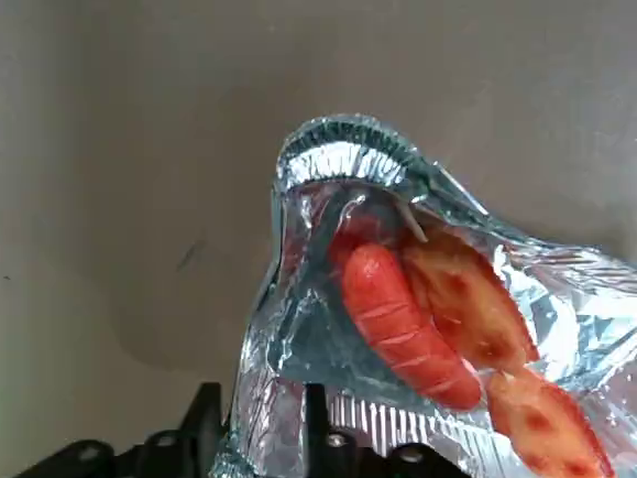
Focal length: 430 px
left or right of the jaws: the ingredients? right
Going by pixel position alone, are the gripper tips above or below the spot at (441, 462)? above
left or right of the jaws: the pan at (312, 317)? right
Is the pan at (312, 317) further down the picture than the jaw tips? no
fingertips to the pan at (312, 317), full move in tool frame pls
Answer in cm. 1.9 to the right; 2.6 up; 3.1 forward
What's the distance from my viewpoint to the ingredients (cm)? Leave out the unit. 18.1
